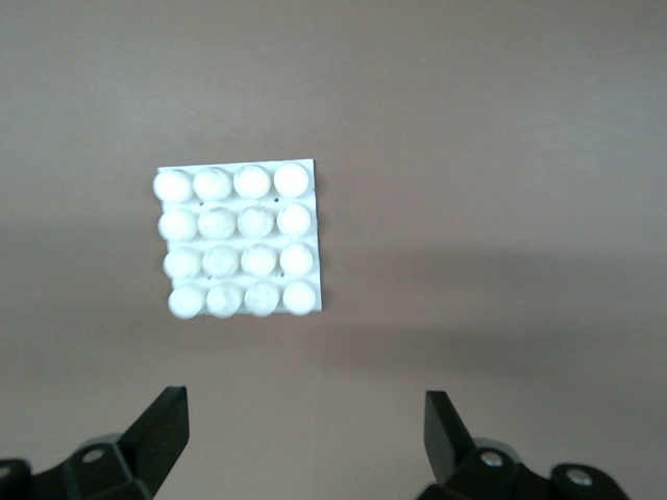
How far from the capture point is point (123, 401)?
0.375m

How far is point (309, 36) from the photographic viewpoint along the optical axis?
0.310 meters

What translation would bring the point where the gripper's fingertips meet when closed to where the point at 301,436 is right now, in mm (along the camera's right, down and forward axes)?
(-21, 113, 210)

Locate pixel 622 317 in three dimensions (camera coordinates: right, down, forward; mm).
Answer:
(244, 56, 340)

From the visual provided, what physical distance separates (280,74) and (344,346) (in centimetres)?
23.2

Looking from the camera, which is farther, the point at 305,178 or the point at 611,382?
the point at 611,382

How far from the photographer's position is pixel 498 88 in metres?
0.311

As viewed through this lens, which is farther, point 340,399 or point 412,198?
point 340,399

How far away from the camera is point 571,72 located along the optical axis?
0.307m

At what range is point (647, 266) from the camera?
13.05 inches

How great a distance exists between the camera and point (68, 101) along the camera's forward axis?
0.327 metres

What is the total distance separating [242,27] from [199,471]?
1.304ft

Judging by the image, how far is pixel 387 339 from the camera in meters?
0.353

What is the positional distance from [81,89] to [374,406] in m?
0.367

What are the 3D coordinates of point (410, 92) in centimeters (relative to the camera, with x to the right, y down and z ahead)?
(5.8, -12.5, 31.4)

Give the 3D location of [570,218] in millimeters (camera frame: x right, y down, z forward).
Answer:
(191, -27, 327)

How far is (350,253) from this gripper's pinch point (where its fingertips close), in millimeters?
188

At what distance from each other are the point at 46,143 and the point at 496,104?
0.369 meters

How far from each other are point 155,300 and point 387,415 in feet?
0.761

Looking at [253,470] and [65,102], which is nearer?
[65,102]

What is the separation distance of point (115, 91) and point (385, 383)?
1.102 ft

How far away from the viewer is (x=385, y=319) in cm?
34.9

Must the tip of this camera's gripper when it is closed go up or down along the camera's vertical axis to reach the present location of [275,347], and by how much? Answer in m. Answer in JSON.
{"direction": "down", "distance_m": 0.026}

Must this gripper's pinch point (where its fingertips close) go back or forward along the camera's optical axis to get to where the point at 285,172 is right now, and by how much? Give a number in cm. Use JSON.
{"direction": "forward", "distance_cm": 14.6}

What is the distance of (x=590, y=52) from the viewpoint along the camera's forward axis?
0.996ft

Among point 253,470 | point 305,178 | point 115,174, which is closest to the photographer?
point 305,178

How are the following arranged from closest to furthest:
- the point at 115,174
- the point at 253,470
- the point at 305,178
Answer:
the point at 305,178, the point at 115,174, the point at 253,470
